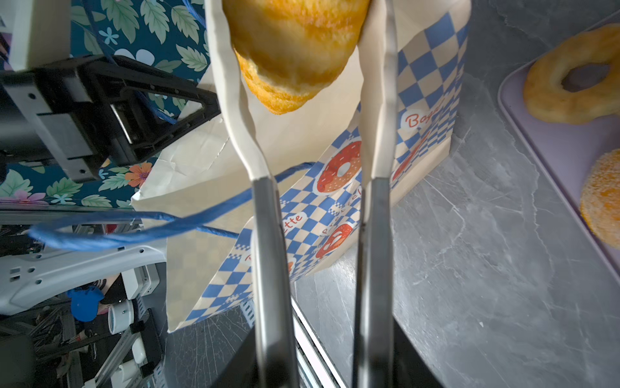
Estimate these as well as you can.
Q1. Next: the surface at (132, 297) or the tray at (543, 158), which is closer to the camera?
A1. tray at (543, 158)

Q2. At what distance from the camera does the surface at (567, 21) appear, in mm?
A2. 290

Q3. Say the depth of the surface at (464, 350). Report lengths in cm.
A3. 30.2

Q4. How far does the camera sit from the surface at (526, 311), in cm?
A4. 27.7

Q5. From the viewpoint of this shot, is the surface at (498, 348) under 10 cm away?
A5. no

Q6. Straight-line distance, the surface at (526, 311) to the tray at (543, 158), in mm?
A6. 188

